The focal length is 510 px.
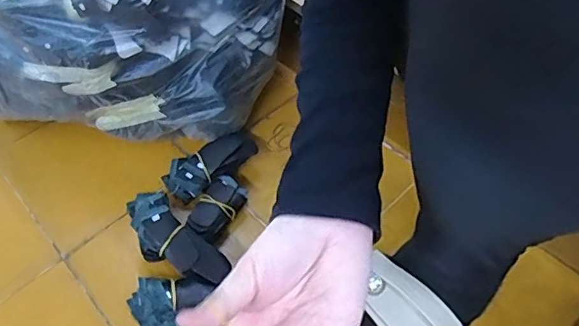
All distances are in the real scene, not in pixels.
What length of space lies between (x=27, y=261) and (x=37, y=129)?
0.644 ft

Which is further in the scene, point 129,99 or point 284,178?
point 129,99

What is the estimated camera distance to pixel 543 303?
1.936ft

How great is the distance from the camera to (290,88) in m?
0.743

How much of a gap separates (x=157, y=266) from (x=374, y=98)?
1.023ft

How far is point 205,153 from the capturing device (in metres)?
0.615

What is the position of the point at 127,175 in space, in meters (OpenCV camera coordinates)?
(-0.207, 0.017, 0.631)

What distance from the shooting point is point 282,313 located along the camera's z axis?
332mm

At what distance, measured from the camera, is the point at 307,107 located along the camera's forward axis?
36.8cm

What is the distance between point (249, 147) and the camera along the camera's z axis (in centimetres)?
62.1

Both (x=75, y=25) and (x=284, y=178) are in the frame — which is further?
(x=75, y=25)

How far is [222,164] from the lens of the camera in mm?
610

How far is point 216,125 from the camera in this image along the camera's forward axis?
0.627 meters

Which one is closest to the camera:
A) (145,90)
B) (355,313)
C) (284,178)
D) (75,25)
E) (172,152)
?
(355,313)

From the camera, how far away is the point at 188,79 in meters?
0.597

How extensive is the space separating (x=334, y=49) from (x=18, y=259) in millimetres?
428

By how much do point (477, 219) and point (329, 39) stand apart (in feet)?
0.492

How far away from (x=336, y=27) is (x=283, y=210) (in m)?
0.137

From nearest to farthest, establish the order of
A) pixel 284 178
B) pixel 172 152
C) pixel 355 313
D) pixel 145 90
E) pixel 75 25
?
pixel 355 313 → pixel 284 178 → pixel 75 25 → pixel 145 90 → pixel 172 152

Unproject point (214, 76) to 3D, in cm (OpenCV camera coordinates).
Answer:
(-9.0, -10.5, 60.3)

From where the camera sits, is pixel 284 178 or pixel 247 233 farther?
pixel 247 233

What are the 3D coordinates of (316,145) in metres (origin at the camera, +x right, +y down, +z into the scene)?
(0.017, -0.013, 0.349)

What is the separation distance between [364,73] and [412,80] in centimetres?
7.0
